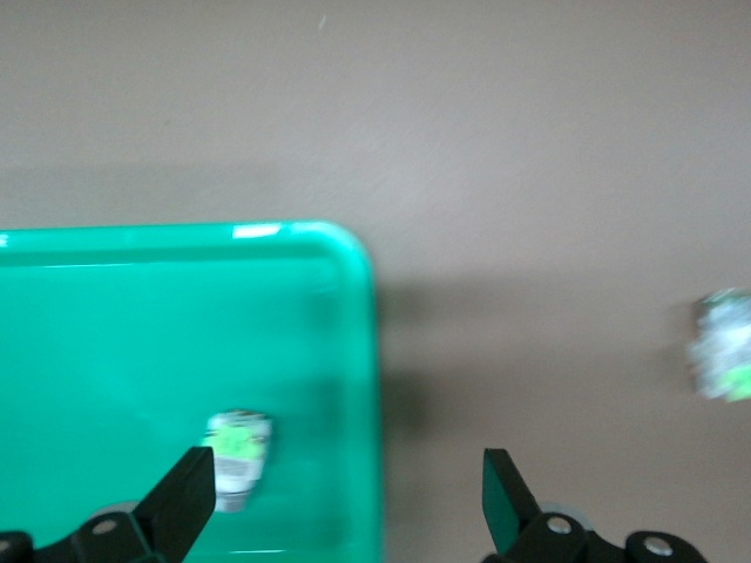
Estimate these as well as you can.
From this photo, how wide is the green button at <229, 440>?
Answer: I'd put it at 1.9 centimetres.
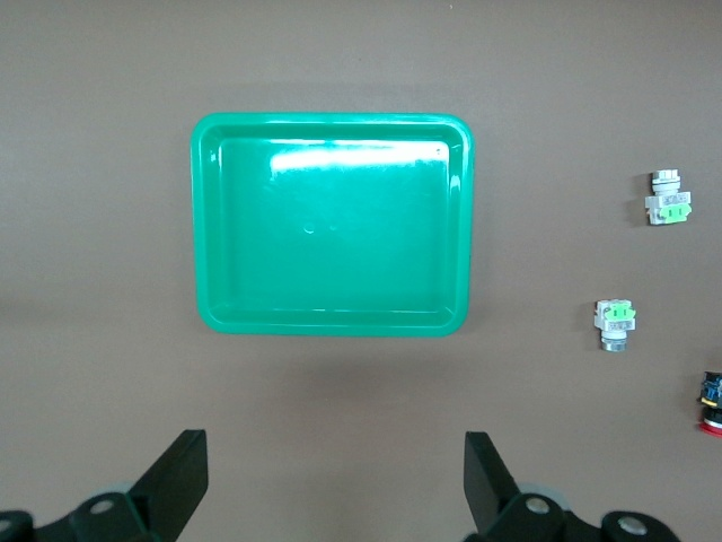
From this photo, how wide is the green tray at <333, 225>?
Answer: I'd put it at 32.9 centimetres.
